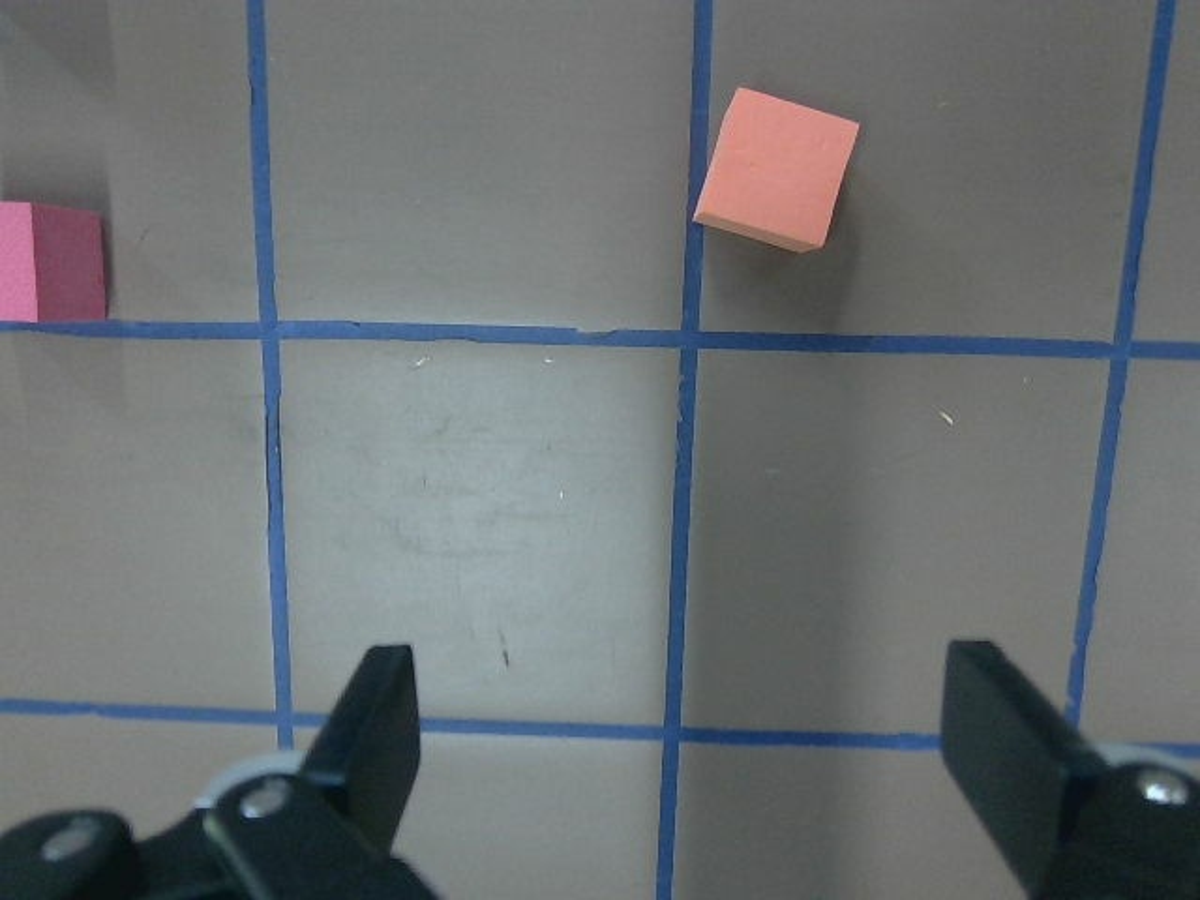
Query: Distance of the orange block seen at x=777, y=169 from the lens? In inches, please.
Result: It's roughly 16.4 inches from the lens.
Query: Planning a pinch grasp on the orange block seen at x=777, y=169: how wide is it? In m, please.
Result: Looks like 0.062 meters.
